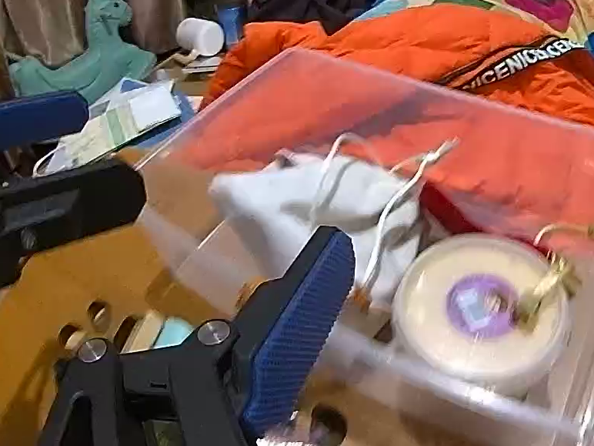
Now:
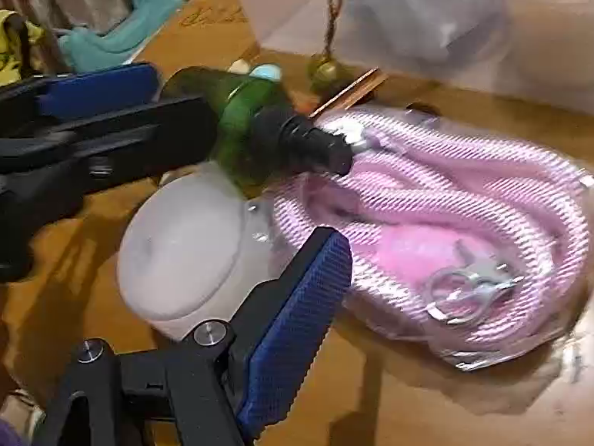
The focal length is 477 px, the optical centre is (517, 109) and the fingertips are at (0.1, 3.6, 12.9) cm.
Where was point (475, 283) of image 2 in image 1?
out of view
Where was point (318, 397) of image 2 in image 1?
out of view
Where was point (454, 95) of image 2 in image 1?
[361, 401]
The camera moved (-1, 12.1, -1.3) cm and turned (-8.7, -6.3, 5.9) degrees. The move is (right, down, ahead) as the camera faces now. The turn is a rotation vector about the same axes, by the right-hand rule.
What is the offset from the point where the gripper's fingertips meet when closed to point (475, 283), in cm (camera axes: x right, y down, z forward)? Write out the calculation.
In image 1: out of view, so can't triangulate
Depth by eye ≈ 12.9 cm
Right of the camera ≈ -1.2 cm
Down from the camera ≈ 4.9 cm
From the fingertips = (right, down, depth) − fingertips = (-1.2, 4.9, 12.9) − (0.1, 3.6, 12.9) = (-1.3, 1.3, 0.0) cm
Is that point where the fingertips would close? maybe
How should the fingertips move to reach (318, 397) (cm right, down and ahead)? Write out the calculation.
In image 1: out of view, so can't triangulate
Depth by eye ≈ 12.4 cm
Right of the camera ≈ -6.4 cm
Down from the camera ≈ 9.3 cm
From the fingertips = (right, down, depth) − fingertips = (-6.4, 9.3, 12.4) − (0.1, 3.6, 12.9) = (-6.5, 5.7, -0.5) cm
Is that point where the fingertips would close? no
